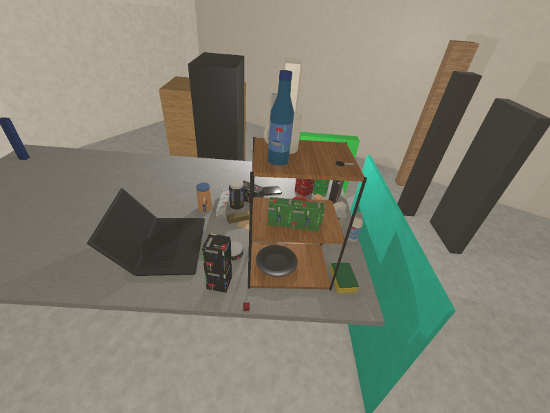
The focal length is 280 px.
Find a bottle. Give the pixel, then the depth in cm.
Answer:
(281, 122), 69.0 cm

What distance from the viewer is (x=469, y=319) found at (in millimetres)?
1981

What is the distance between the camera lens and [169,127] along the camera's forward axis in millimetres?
2423

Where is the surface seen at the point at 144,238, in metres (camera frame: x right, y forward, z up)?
(-0.533, 1.135, -0.130)

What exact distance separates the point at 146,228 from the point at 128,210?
101 mm

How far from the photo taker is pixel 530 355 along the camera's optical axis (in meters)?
1.804

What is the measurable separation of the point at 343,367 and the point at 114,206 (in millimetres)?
1521

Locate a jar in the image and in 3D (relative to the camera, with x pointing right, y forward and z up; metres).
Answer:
[236,194], at (-0.180, 1.314, 0.057)

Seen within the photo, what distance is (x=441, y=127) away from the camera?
232.6cm

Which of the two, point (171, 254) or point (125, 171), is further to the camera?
point (125, 171)

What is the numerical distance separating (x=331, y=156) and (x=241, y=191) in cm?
59.1

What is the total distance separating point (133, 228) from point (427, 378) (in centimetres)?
181.3

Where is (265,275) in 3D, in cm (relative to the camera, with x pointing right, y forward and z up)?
(-3.8, 105.3, -26.1)

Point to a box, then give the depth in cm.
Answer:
[223, 204], 134.1 cm

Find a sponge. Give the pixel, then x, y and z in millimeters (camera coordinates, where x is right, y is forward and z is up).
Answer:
(344, 278), at (260, 1038, -267)

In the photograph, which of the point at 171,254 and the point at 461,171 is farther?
the point at 461,171

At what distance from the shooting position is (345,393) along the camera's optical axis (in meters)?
1.552

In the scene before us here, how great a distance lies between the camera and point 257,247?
3.826 ft

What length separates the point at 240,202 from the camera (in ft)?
4.422

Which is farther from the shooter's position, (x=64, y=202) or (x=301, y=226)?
(x=64, y=202)

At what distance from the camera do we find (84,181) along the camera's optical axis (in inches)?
57.97
